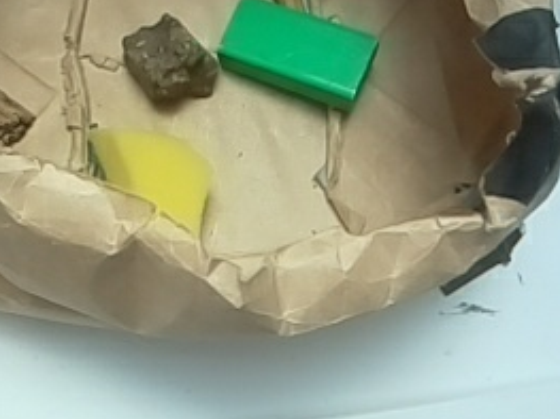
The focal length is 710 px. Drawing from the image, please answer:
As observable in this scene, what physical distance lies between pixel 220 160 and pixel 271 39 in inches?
2.13

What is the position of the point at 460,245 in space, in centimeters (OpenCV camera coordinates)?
(5.1, 1.0, 20.6)

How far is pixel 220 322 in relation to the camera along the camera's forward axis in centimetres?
19.0

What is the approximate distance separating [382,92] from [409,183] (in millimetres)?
42

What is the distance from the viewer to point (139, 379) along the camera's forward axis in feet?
0.926

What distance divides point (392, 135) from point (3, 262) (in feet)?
0.616

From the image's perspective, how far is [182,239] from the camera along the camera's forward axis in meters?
0.180

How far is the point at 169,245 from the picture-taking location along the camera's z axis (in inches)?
7.04

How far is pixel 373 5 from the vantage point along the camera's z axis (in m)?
0.333

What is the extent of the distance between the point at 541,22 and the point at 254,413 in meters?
0.174

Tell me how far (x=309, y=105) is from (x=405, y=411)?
138 mm

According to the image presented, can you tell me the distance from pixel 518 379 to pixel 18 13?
0.270m

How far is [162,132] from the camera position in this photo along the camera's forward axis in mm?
309

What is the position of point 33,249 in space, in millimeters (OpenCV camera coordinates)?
(-65, 10, 182)

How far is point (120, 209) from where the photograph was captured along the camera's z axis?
0.588 feet

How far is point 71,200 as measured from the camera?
0.579 feet

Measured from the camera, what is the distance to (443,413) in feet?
0.981

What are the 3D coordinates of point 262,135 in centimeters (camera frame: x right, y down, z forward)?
(-0.7, -3.3, 31.5)
